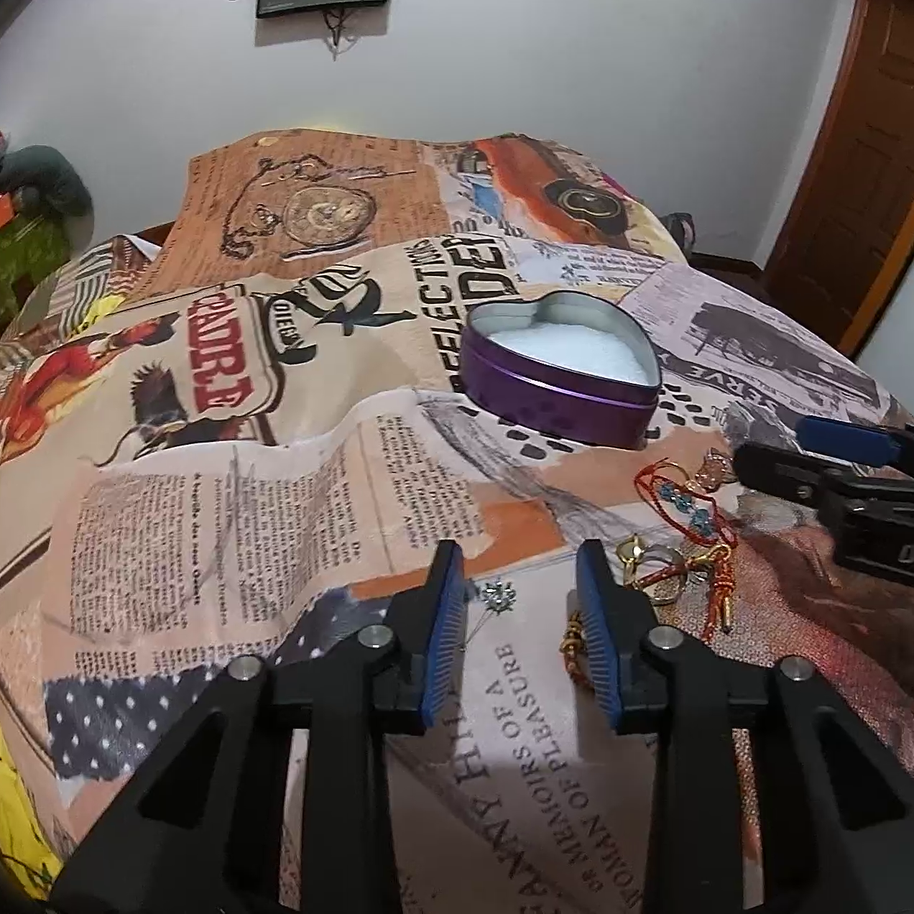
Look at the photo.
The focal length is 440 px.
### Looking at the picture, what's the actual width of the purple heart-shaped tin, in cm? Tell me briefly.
Roughly 9.4 centimeters.

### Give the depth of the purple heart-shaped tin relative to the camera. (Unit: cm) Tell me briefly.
19.1 centimeters.

